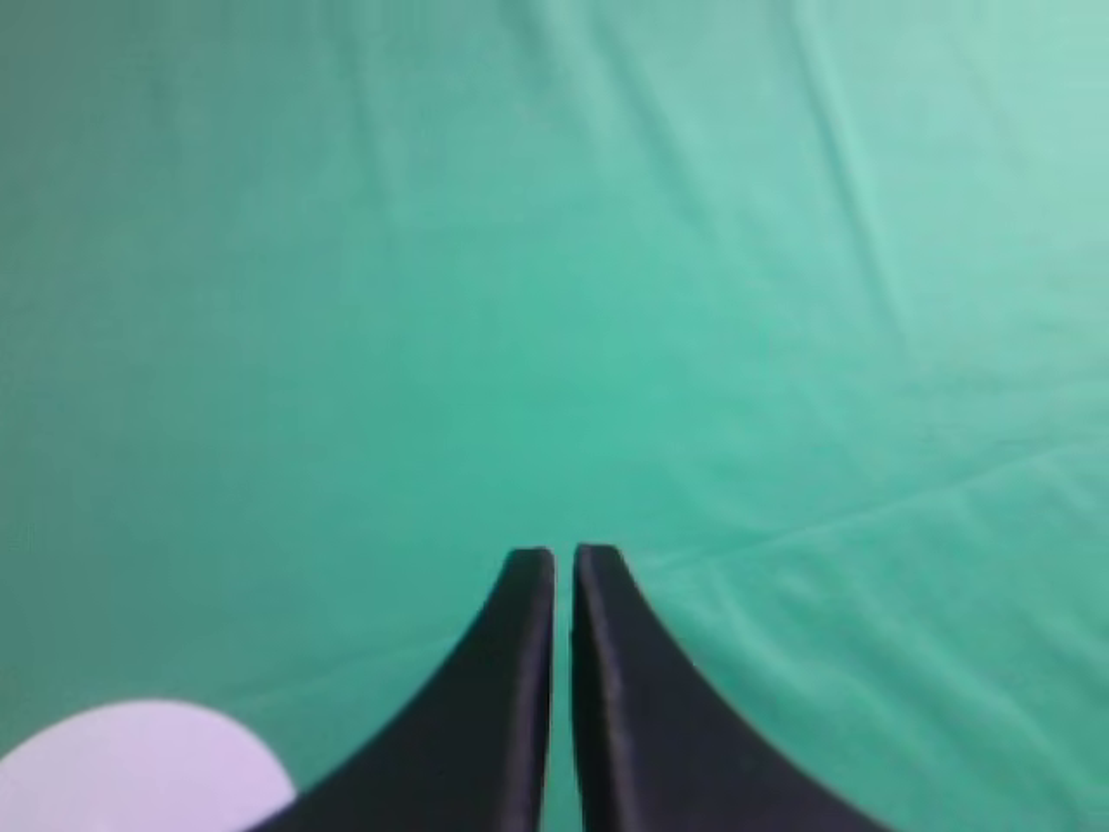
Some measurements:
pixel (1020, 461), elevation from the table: 0.0 inches.
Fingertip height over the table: 9.0 inches.
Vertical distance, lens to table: 13.8 inches.
